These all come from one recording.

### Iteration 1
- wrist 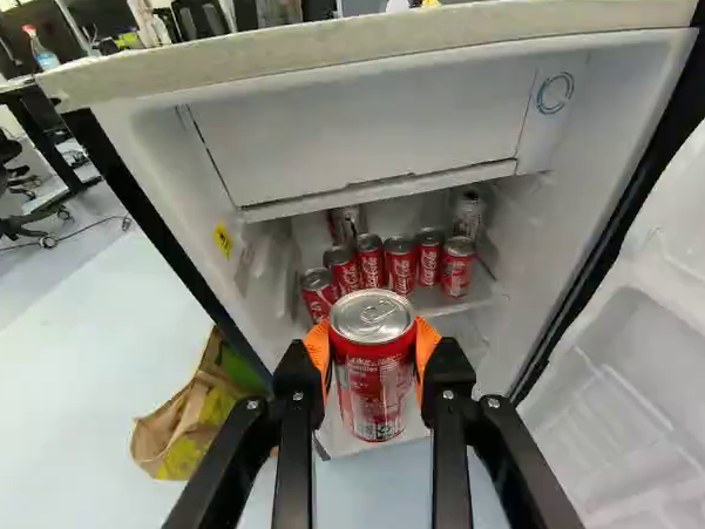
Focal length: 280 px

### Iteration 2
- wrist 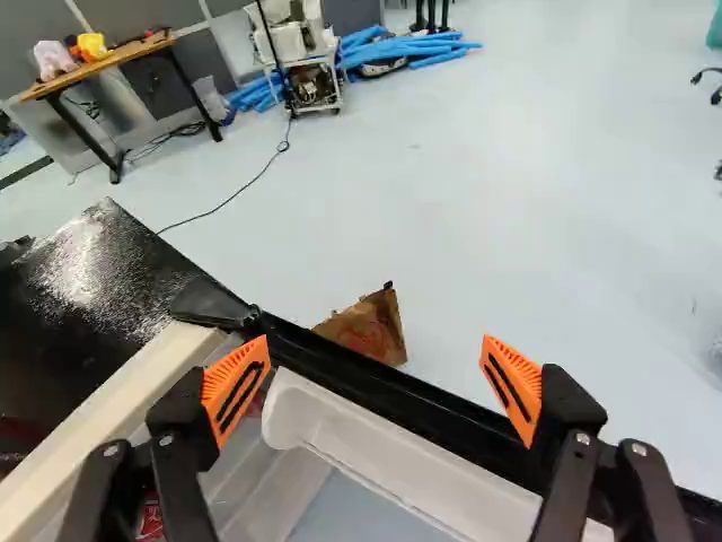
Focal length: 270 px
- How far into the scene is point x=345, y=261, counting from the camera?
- That's 138.1 centimeters.
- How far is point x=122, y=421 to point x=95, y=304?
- Close to 16.3 centimeters.
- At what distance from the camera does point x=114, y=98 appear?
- Looks like 223.9 centimeters.
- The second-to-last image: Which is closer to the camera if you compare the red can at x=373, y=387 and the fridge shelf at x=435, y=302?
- I'd say the red can.
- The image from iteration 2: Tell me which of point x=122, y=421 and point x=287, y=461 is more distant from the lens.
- Point x=287, y=461 is further away.
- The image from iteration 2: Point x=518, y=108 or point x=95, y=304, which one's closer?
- Should be point x=95, y=304.
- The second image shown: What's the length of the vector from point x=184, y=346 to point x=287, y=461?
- About 59.8 centimeters apart.
